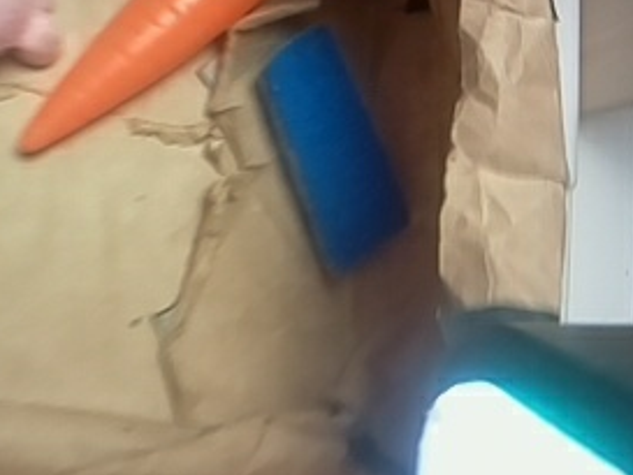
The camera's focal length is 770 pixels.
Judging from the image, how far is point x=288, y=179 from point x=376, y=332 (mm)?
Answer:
~55 millimetres
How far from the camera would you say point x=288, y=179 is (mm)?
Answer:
~256 millimetres
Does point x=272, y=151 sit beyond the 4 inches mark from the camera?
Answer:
yes
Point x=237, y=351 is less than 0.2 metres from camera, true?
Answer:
no
